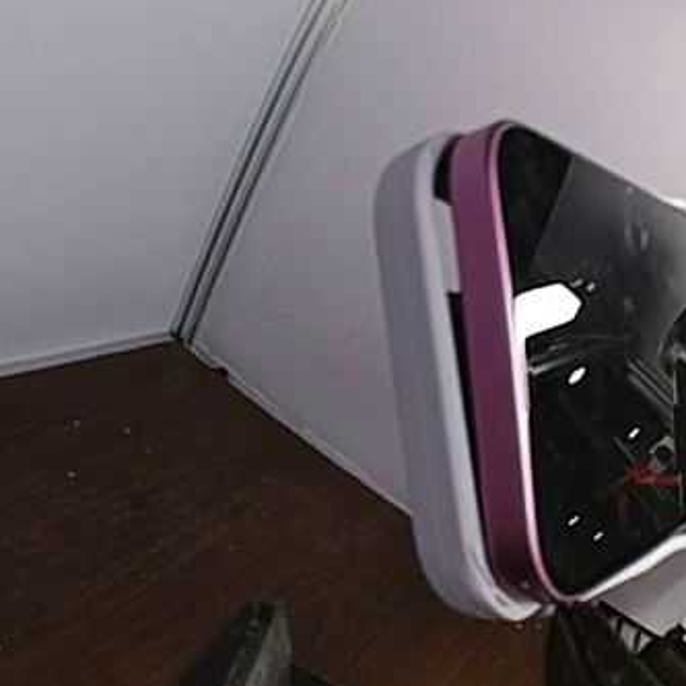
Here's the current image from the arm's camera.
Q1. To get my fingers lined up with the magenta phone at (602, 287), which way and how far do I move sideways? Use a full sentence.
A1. Taken left-right from the claw, the magenta phone is located 3.0 cm right.

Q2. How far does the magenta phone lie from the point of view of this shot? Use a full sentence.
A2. The magenta phone is at a depth of 11.3 cm.

